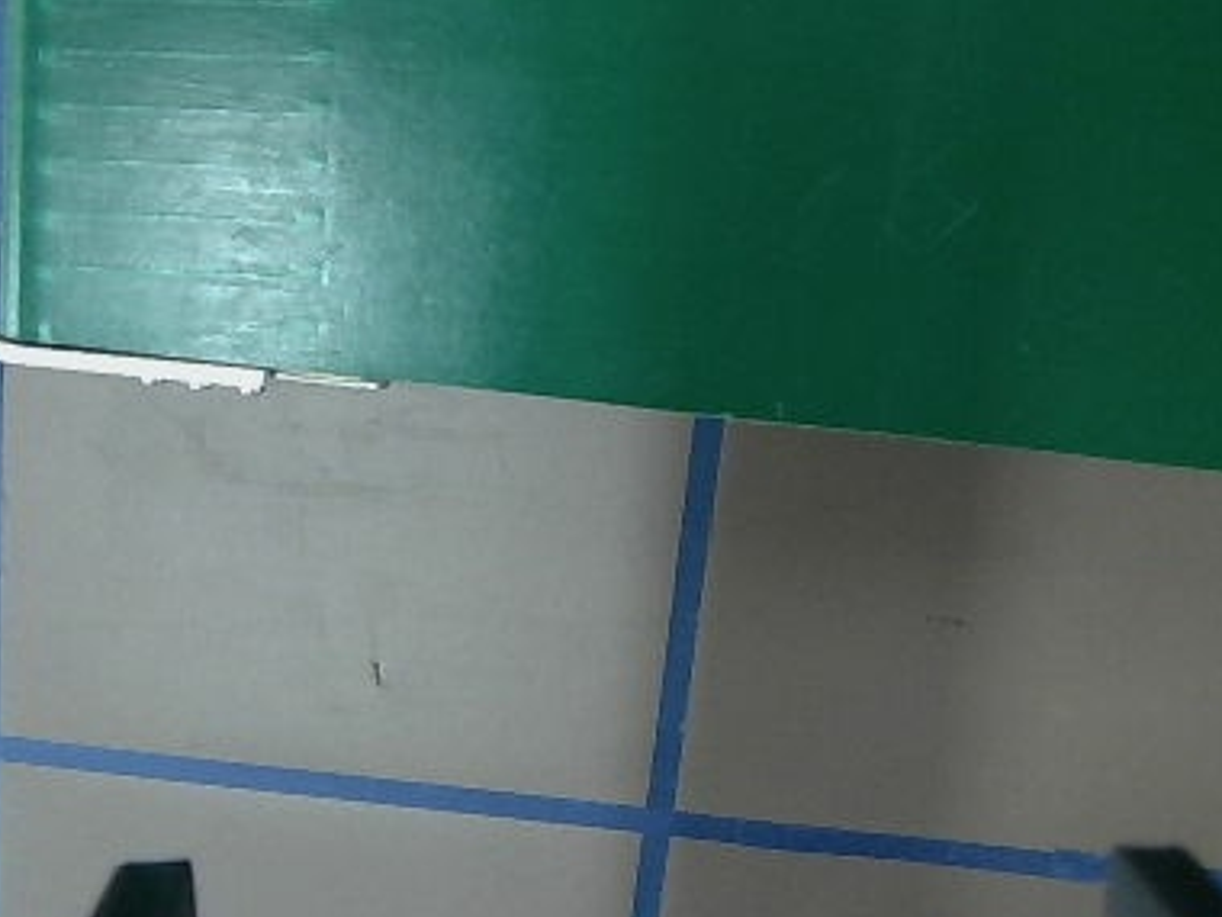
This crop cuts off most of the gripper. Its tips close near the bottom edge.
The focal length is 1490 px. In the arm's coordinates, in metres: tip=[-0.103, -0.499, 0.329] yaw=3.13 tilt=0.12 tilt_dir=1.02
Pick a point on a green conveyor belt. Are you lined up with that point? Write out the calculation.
Green conveyor belt: at (1111, 175)
Going straight down, the gripper lands at: (625, 369)
Offset right in the picture ~ 0.129 m
Offset up in the picture ~ 0.053 m
Picture right, in the arm's axes = (cos(yaw), sin(yaw)) = (cos(3.13), sin(3.13)) = (-1.000, 0.012)
Picture up, in the arm's axes = (-sin(yaw), cos(yaw)) = (-0.012, -1.000)
Move = offset right * picture right + offset up * picture up = 0.129 * (-1.000, 0.012) + 0.053 * (-0.012, -1.000) = (-0.130, -0.051) m
Goal = tip + move = (-0.103, -0.499) + (-0.130, -0.051) = (-0.233, -0.550) m
Distance to move = sqrt((-0.130)**2 + (-0.051)**2) = 0.140 m
Lined up (within 0.02 m)? 0.140 >= 0.02, so no
